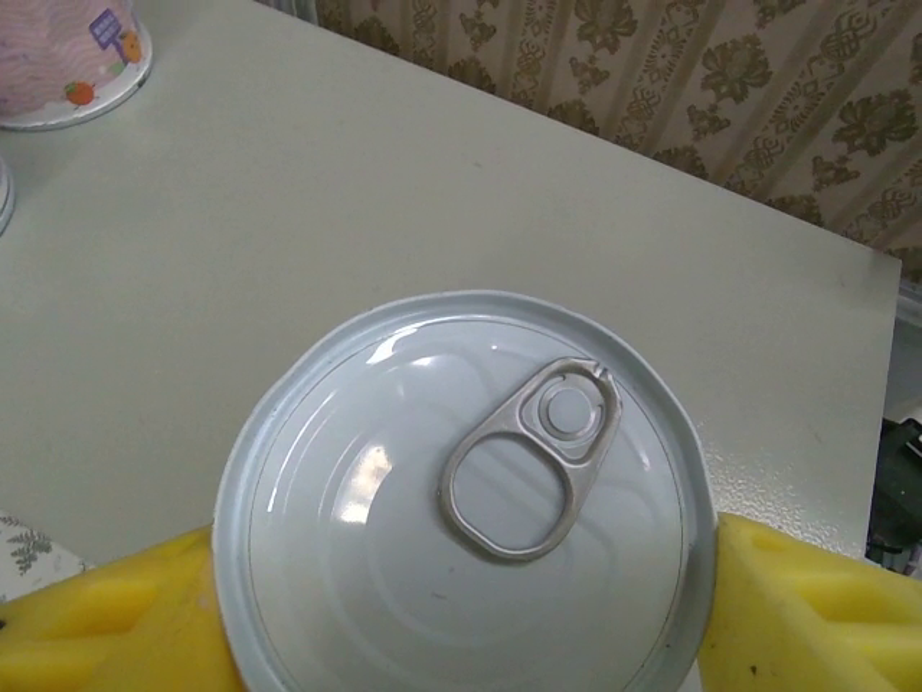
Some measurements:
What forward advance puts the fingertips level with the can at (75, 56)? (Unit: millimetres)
Looks like 145 mm.

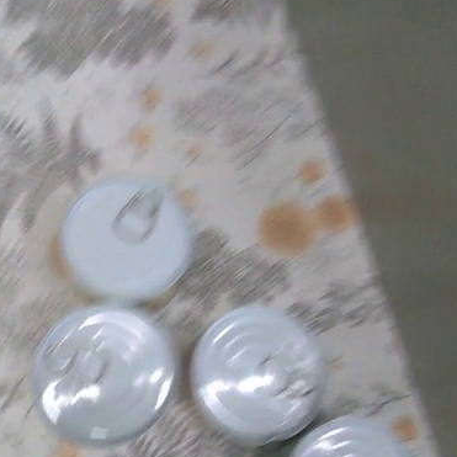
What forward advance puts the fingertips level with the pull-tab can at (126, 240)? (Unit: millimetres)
Looks like 184 mm.

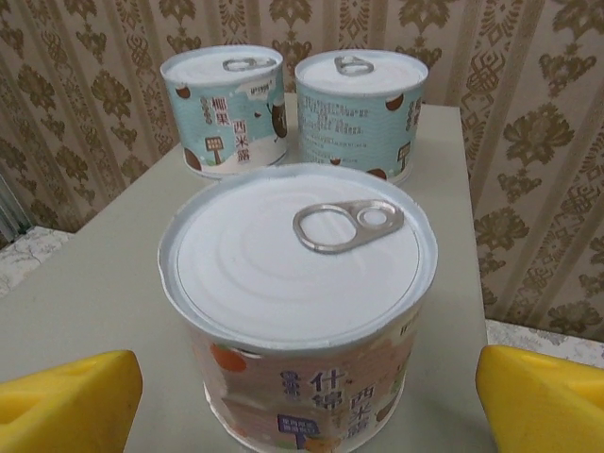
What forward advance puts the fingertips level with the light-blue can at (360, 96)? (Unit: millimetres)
Looks like 124 mm.

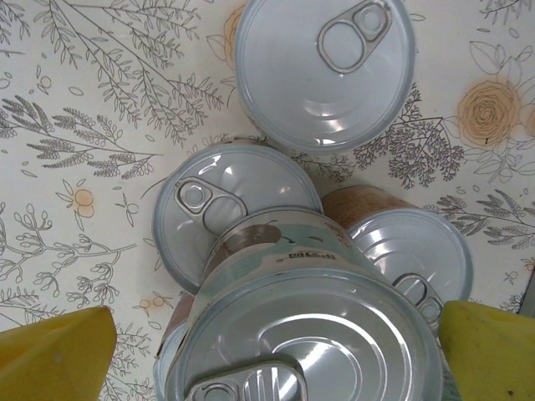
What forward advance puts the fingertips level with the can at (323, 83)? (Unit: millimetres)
Looks like 71 mm.

